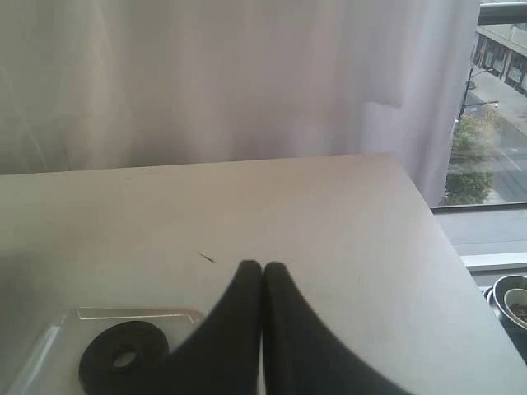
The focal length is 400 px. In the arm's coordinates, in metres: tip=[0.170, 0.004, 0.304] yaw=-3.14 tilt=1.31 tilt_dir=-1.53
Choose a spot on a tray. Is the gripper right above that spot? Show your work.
Tray: pixel (140, 313)
Spot straight below the gripper: below the image
Offset right in the image ~ -0.181 m
Offset up in the image ~ 0.236 m
Image right, in the arm's axes = (cos(yaw), sin(yaw)) = (cos(-3.14), sin(-3.14)) = (-1.000, -0.002)
Image up, in the arm's axes = (-sin(yaw), cos(yaw)) = (0.002, -1.000)
Move = offset right * image right + offset up * image up = -0.181 * (-1.000, -0.002) + 0.236 * (0.002, -1.000) = (0.181, -0.236) m
Goal = tip + move = (0.170, 0.004) + (0.181, -0.236) = (0.351, -0.232) m
Length of the move = sqrt(0.181**2 + (-0.236)**2) = 0.297 m
Lined up (within 0.02 m)? 0.297 >= 0.02, so no
